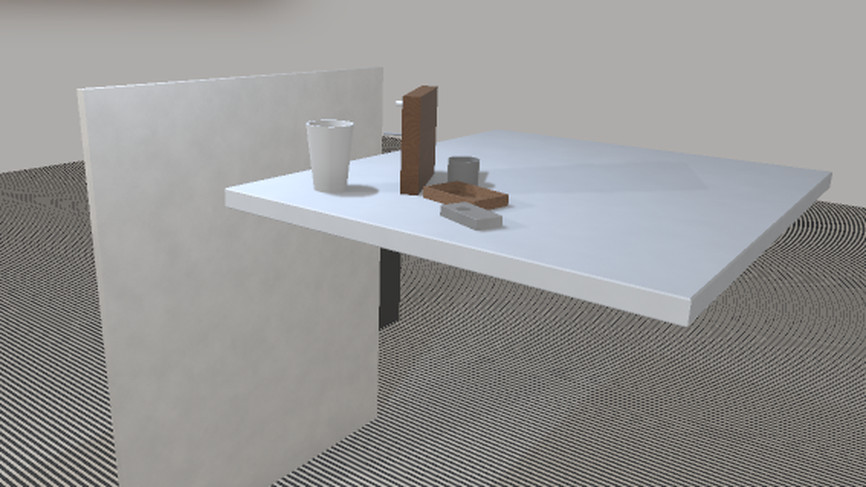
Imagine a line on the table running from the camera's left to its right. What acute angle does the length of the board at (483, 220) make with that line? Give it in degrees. 57
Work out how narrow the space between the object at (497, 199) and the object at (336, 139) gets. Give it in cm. 11.5
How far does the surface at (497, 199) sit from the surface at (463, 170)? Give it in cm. 12.1
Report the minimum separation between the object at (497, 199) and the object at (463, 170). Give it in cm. 2.3
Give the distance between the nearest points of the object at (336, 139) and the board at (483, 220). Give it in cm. 17.9
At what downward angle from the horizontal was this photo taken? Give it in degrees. 17
